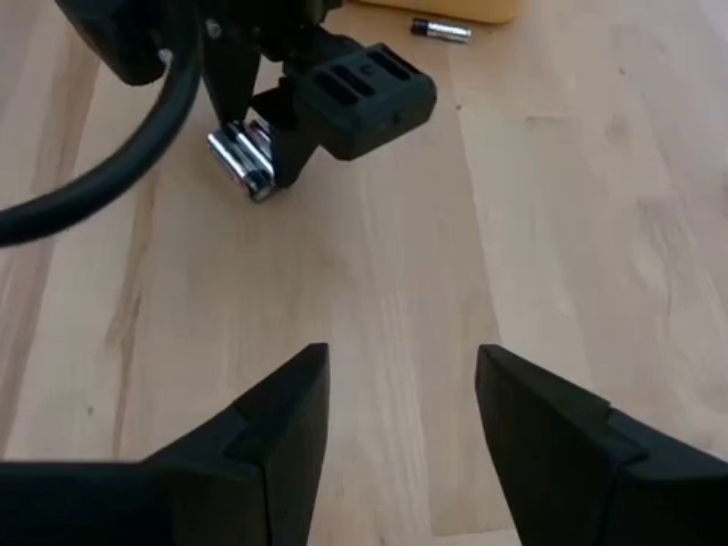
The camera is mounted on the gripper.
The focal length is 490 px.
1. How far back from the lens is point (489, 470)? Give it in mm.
Roughly 233 millimetres from the viewpoint.
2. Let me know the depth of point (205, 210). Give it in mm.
277 millimetres, roughly.
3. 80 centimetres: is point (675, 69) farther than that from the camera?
no
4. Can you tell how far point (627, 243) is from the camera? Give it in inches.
I'd say 11.9 inches.
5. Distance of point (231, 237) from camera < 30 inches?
yes
